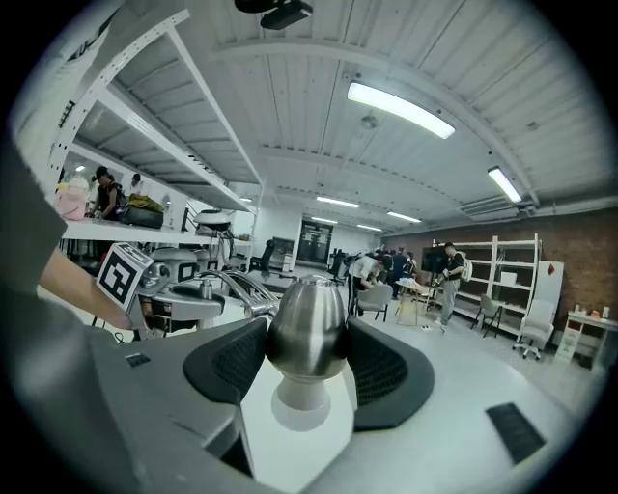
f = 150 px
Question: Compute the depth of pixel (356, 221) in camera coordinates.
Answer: 479.2 cm.

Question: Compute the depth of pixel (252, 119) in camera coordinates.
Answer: 174.6 cm.

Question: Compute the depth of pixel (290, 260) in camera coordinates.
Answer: 499.0 cm.

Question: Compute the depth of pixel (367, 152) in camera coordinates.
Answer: 219.3 cm.

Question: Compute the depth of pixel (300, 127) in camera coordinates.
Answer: 189.1 cm.

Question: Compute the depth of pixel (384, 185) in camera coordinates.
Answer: 312.6 cm.

